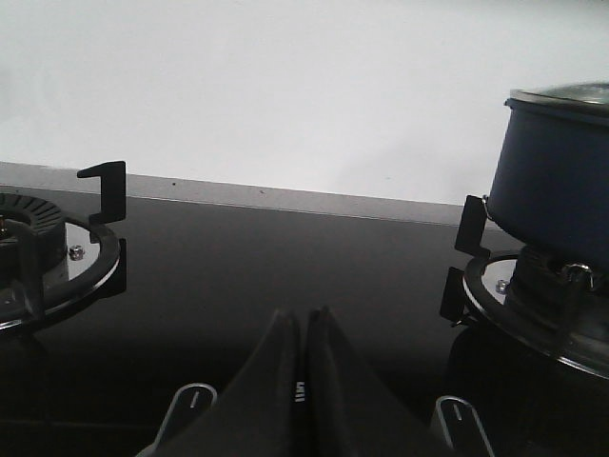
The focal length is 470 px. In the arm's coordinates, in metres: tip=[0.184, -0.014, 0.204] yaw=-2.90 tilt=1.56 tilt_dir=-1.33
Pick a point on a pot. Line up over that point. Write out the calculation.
Pot: at (557, 181)
Spot straight below the gripper: below the image
Offset right in the image ≈ 0.149 m
Offset up in the image ≈ 0.165 m
Image right, in the arm's axes = (cos(yaw), sin(yaw)) = (cos(-2.90), sin(-2.90)) = (-0.971, -0.239)
Image up, in the arm's axes = (-sin(yaw), cos(yaw)) = (0.239, -0.971)
Move = offset right × image right + offset up × image up = 0.149 × (-0.971, -0.239) + 0.165 × (0.239, -0.971) = (-0.105, -0.196) m
Target = tip + move = (0.184, -0.014) + (-0.105, -0.196) = (0.079, -0.210) m
Distance to move = √((-0.105)² + (-0.196)²) = 0.222 m
Lined up before moving (within 0.02 m)? 0.222 ≥ 0.02, so no
